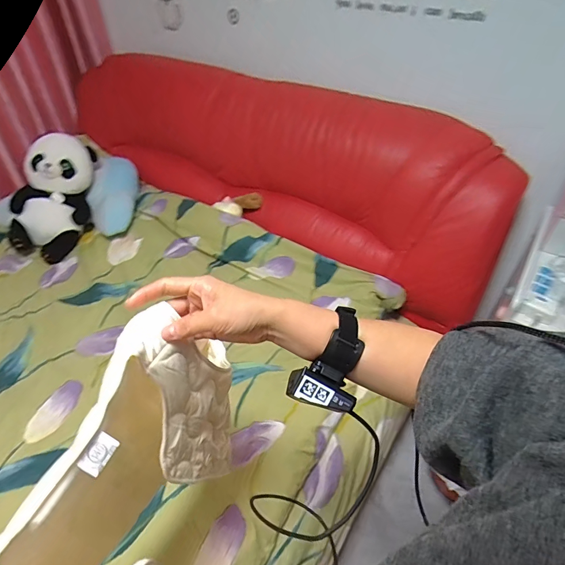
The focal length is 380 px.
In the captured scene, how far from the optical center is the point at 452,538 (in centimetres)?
22.0

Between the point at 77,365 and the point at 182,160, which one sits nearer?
the point at 77,365

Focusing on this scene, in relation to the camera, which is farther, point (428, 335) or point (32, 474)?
point (32, 474)

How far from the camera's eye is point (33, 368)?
1.100m

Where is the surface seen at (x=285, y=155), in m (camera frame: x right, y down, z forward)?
(0.009, -0.458, 1.372)

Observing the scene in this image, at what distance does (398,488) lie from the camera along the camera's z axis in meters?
1.369

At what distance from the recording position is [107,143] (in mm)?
1824

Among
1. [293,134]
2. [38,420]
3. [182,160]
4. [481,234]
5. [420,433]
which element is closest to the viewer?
[420,433]

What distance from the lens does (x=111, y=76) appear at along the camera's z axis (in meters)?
1.659

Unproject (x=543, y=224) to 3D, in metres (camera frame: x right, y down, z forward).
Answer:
(0.721, -0.159, 1.048)

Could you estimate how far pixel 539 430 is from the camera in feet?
0.789

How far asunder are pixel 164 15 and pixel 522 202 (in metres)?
1.483

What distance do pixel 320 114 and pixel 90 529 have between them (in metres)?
1.141

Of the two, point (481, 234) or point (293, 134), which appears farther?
point (293, 134)

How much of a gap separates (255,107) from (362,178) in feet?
1.653

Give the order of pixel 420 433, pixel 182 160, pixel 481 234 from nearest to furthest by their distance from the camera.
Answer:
pixel 420 433
pixel 481 234
pixel 182 160

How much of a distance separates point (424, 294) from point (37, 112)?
5.900ft

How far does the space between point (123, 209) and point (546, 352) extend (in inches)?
58.09

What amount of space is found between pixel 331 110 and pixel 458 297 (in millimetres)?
725

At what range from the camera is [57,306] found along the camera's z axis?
1271mm

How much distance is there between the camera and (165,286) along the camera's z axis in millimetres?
380

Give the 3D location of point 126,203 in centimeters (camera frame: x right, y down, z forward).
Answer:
(-60.3, -30.6, 146.8)

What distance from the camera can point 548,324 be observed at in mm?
830
